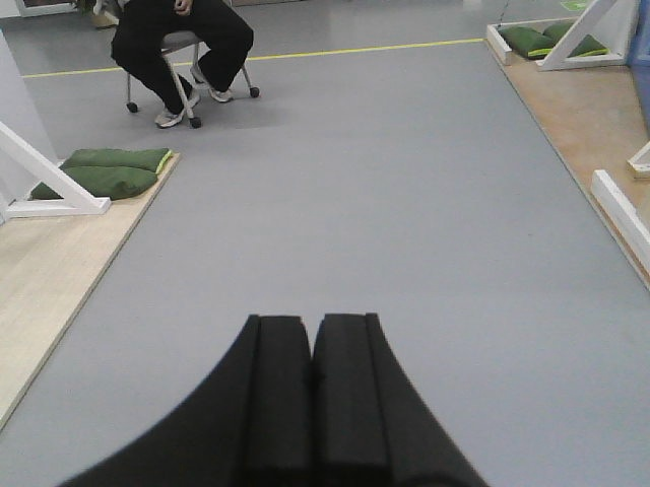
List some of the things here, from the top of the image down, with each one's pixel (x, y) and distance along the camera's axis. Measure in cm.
1. white wooden bracket: [612, 22]; 259.8 cm
2. green sandbag: [528, 42]; 274.7 cm
3. white wooden block: [496, 42]; 290.8 cm
4. gray chair: [172, 43]; 237.1 cm
5. green sandbag: [589, 46]; 264.1 cm
6. white wooden block: [603, 60]; 253.7 cm
7. wooden board: [593, 118]; 209.5 cm
8. green sandbag: [153, 160]; 212.7 cm
9. green sandbag: [118, 183]; 194.2 cm
10. white wooden bracket: [75, 200]; 186.2 cm
11. white wooden bracket: [613, 202]; 150.3 cm
12. white wooden block: [41, 208]; 190.7 cm
13. wooden board: [49, 267]; 165.7 cm

